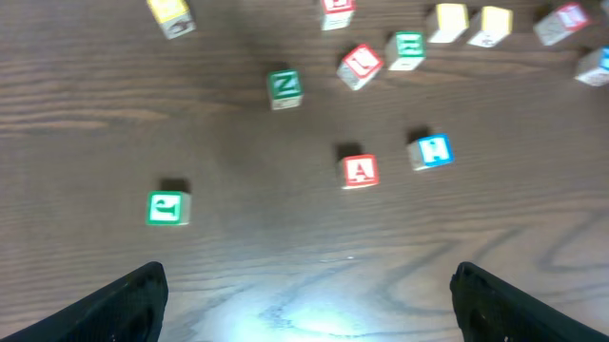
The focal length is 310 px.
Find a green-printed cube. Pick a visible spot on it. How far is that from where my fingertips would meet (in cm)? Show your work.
Where the fingertips would meet: pixel (303, 280), depth ≈ 9.5 cm
Green-printed cube: pixel (284, 81), depth ≈ 30.6 cm
Forward = object depth - fingertip depth = 30.6 - 9.5 = 21.1 cm
Right of the fingertips ≈ -2.2 cm
Down from the fingertips ≈ -12.3 cm
Total distance = sqrt(forward^2 + right^2 + down^2) = sqrt(21.1^2 + (-2.2)^2 + (-12.3)^2) = 24.5 cm
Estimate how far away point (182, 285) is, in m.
0.30
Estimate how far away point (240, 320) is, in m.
0.30
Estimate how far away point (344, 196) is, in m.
0.33
